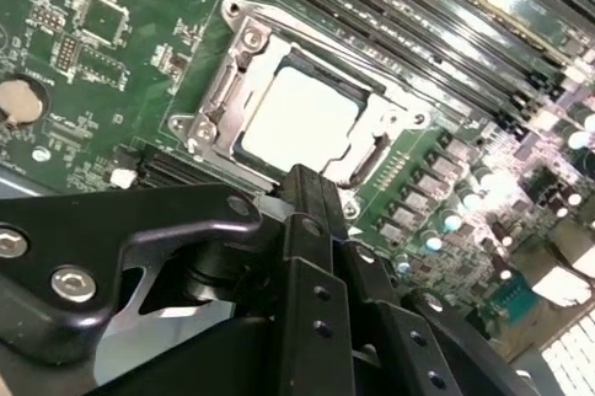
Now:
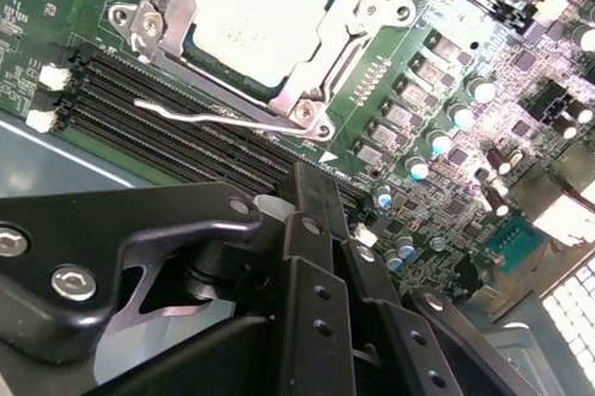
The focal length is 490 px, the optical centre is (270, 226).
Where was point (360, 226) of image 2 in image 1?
hidden
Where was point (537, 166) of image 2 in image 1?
[535, 236]
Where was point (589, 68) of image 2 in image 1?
[576, 159]
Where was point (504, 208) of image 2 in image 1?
[507, 272]
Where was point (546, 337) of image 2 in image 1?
[545, 386]
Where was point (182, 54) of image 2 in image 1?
[231, 155]
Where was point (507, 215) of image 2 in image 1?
[509, 278]
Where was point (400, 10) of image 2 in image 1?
[417, 116]
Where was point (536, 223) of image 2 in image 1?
[535, 287]
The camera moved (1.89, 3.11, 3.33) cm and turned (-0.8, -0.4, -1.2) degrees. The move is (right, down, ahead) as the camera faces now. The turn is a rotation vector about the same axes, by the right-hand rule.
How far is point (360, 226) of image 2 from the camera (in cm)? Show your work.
In image 1: hidden, so can't triangulate
Depth by eye ≈ 22.3 cm
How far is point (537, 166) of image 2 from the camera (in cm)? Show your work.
In image 1: (535, 236)
Lens distortion: small
Corrected for the turn = (535, 236) rotated by (0.8, 0.4, 1.2) degrees = (539, 235)
Disparity in y = 235 - 166 = 69 px
Pixels from centre = 235 - 226 = 9 px
Depth = (focal length × move down - pixels from centre × move ahead) / disparity = (490 × 3.11 - 9 × 3.33) / 69 = (1523.9 - 29.97) / 69 = 1493.93 / 69 = 21.7 cm
